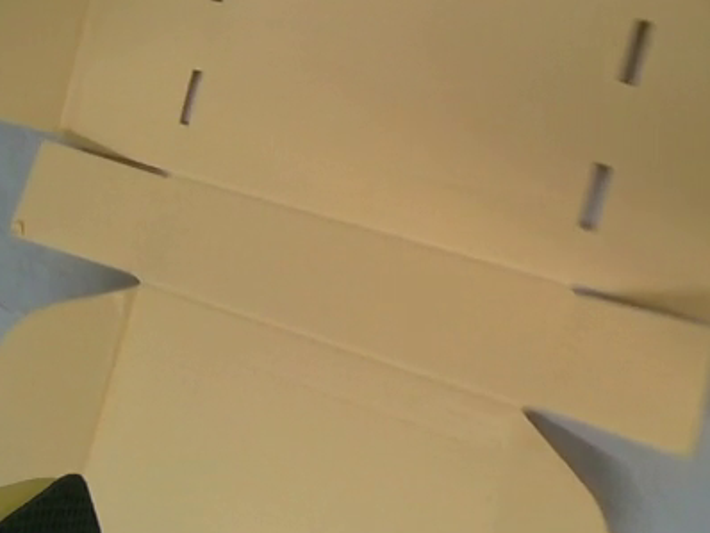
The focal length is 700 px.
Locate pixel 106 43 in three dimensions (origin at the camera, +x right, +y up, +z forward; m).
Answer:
(-0.093, 0.084, 0.272)

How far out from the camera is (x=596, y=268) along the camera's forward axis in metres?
0.21

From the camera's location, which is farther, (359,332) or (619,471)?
(359,332)

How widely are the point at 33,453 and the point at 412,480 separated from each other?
5.51 inches

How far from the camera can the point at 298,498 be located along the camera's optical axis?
230 millimetres

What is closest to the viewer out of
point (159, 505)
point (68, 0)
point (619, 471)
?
point (619, 471)

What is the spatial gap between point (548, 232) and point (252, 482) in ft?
0.41

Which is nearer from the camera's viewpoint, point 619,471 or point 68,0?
point 619,471

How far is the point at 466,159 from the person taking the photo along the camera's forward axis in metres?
0.22

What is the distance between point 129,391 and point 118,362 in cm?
1.1

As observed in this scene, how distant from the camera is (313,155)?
240 millimetres

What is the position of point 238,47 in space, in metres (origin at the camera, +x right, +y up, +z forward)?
(-0.041, 0.078, 0.253)

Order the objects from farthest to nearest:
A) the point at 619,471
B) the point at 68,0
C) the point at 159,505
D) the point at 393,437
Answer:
the point at 68,0, the point at 159,505, the point at 393,437, the point at 619,471

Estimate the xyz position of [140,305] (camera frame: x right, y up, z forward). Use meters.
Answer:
(-0.075, -0.014, 0.255)

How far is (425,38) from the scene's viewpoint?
231 mm

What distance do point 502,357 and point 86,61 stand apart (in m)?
0.19

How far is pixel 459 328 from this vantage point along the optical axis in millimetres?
218

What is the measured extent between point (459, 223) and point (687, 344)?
0.08 meters

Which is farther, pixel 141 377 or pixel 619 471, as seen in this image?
pixel 141 377

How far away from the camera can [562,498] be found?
8.00 inches

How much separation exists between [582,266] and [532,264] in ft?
0.05

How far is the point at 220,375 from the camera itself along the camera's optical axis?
0.797 feet

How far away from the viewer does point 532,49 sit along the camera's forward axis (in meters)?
0.22
